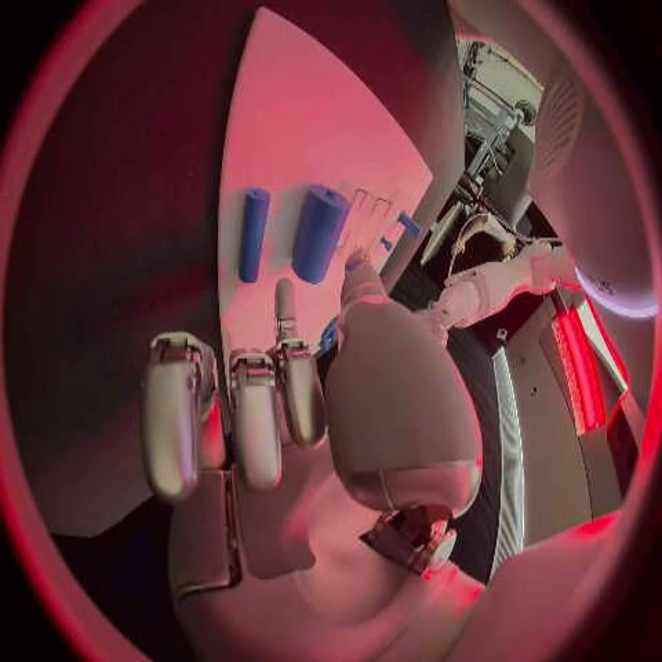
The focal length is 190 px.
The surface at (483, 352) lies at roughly 2.09 meters from the camera.
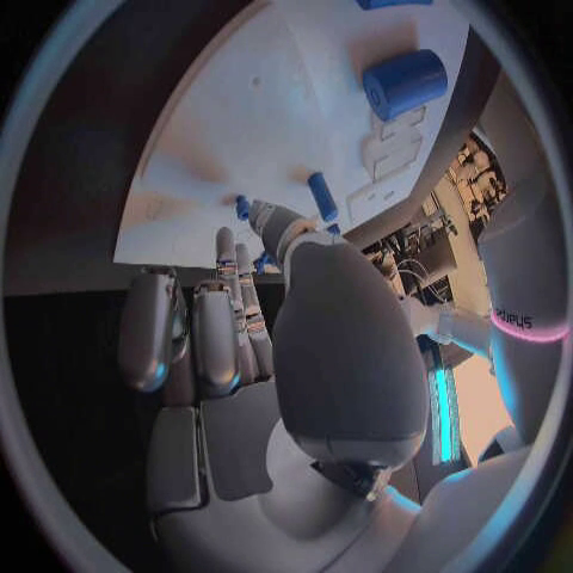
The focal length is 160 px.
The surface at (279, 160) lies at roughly 0.12 meters from the camera.
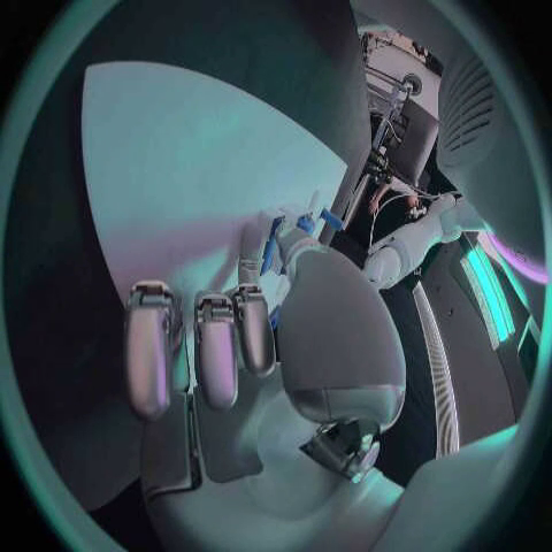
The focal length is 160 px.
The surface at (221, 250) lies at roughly 0.11 meters from the camera.
